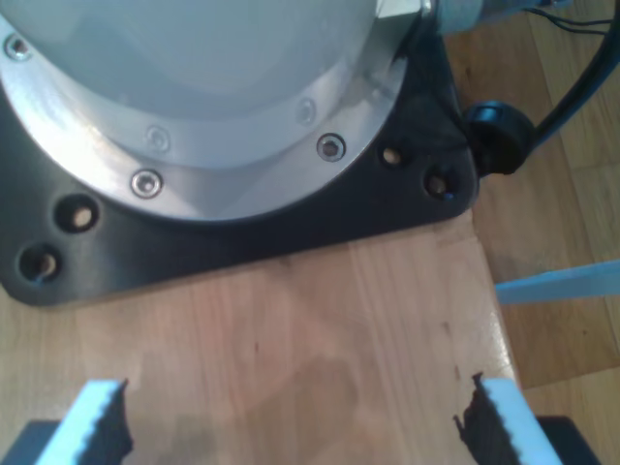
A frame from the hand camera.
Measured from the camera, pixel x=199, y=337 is 17.9 centimetres away.
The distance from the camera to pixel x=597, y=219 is 101.3 centimetres.
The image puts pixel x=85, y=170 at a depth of 16.1 centimetres.
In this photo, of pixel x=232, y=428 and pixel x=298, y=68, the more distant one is pixel x=232, y=428.
